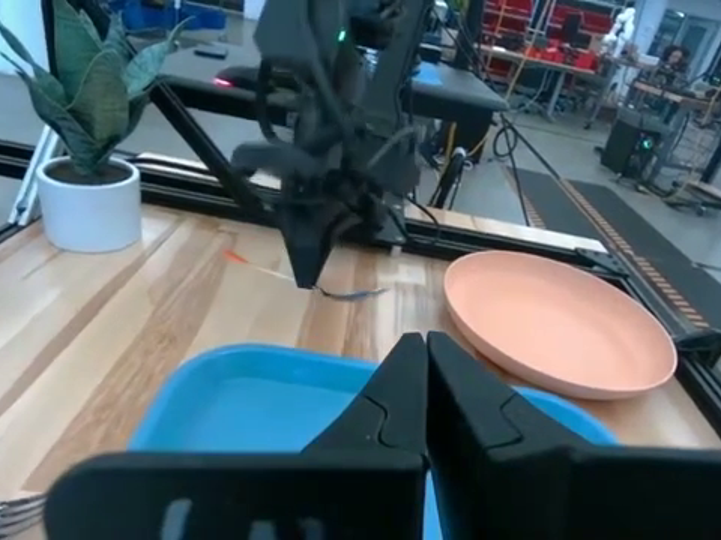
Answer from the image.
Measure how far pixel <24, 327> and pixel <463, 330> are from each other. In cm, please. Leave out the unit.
37.4

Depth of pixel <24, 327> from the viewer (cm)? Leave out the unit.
39.1

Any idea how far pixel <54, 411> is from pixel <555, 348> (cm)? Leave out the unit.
44.1

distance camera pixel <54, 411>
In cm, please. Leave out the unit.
32.8

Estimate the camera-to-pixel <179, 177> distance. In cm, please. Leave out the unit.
65.5

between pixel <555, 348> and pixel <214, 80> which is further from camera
pixel <214, 80>

